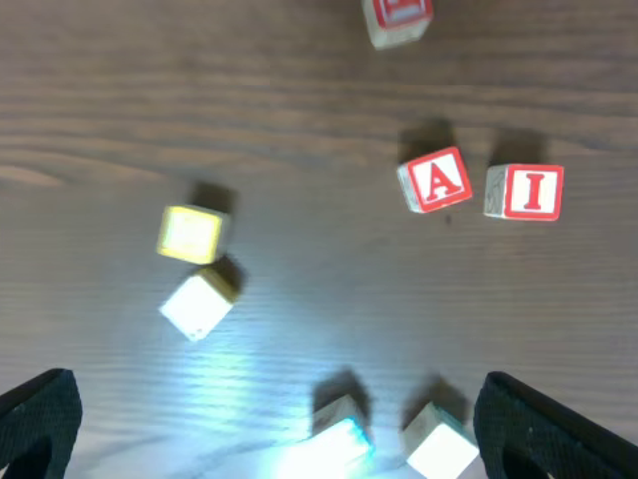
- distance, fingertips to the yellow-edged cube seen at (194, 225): 17.3 centimetres
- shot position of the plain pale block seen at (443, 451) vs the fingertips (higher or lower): lower
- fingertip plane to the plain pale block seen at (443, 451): 10.3 centimetres
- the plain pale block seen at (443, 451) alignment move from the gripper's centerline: right 10.2 centimetres and down 15.3 centimetres
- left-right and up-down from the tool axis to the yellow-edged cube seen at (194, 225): left 4.6 centimetres and down 3.3 centimetres
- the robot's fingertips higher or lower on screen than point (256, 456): higher
